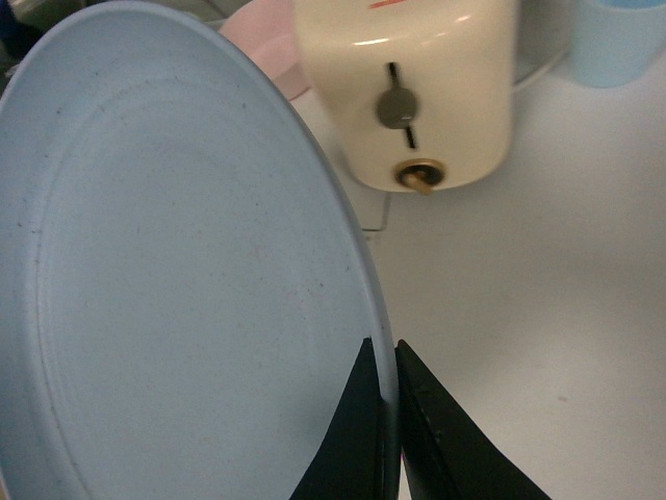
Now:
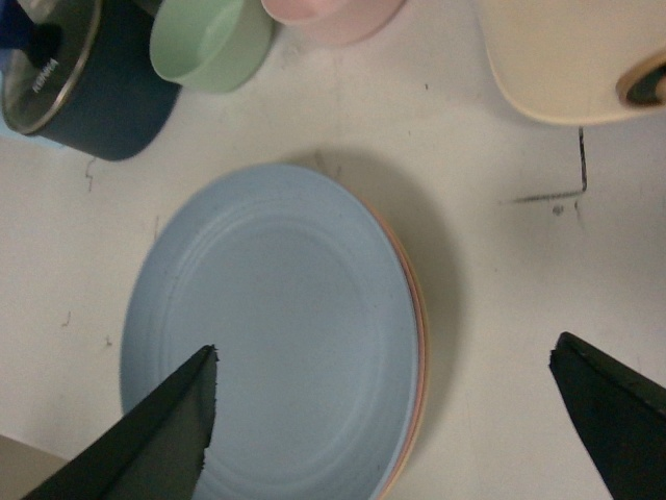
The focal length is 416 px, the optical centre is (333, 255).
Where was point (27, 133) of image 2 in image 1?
out of view
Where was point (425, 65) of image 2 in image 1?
hidden
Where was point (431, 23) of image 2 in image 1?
[316, 116]
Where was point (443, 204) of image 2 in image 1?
hidden
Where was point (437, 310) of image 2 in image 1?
hidden
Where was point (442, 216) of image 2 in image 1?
hidden
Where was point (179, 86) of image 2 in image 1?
hidden
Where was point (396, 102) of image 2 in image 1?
hidden
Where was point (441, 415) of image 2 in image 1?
hidden
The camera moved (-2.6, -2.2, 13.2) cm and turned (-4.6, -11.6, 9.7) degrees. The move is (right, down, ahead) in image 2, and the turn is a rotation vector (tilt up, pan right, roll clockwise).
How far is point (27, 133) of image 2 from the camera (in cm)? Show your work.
Match in image 1: out of view, so can't triangulate
Estimated depth ≈ 37.0 cm
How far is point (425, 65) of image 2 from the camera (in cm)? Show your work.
Match in image 1: hidden, so can't triangulate
Estimated depth ≈ 27.1 cm
